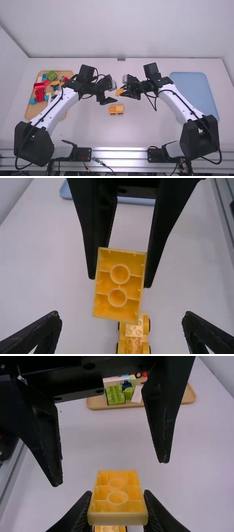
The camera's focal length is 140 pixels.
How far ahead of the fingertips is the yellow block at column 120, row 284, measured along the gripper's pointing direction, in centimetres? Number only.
0.9

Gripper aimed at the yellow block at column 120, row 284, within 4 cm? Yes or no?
Yes.

